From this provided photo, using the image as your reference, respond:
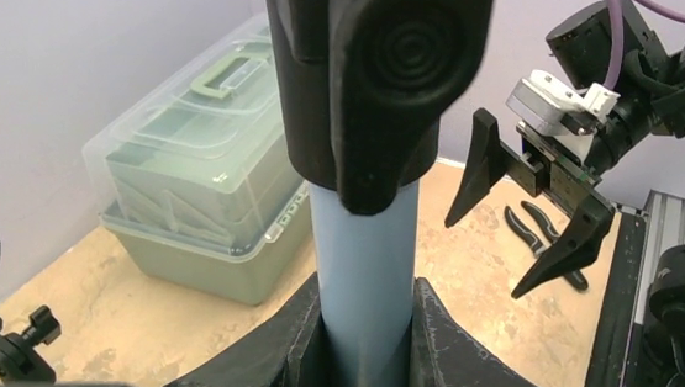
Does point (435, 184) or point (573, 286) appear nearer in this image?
point (573, 286)

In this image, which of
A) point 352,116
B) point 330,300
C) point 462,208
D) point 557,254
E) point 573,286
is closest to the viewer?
point 352,116

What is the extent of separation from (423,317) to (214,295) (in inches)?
25.11

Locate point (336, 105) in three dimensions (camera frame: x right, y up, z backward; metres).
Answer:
(-0.001, 0.011, -0.068)

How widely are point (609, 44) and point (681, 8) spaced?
32.5 centimetres

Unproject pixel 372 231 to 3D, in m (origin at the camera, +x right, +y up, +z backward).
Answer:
(0.005, -0.007, -0.094)

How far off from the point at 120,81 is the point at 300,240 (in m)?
0.347

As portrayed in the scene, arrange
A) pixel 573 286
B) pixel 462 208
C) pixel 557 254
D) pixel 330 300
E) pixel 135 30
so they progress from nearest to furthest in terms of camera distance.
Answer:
1. pixel 330 300
2. pixel 557 254
3. pixel 462 208
4. pixel 573 286
5. pixel 135 30

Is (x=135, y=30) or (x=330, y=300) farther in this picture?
(x=135, y=30)

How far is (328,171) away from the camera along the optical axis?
0.278 feet

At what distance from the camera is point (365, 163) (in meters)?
0.074

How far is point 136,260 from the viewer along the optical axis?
0.720 metres

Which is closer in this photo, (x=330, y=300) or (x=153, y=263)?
(x=330, y=300)

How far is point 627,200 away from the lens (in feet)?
2.669

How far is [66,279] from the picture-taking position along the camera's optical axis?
2.462 feet

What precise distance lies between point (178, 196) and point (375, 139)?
55.6 cm

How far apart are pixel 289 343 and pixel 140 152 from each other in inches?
22.14

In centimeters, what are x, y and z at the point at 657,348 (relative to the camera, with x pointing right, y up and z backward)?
(35.4, -17.5, -56.0)

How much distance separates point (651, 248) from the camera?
0.707m

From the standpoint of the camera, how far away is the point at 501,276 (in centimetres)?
69.3

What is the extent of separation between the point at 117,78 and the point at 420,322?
2.578 feet

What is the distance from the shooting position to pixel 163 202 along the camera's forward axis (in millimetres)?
611

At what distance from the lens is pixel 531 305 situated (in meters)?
0.655
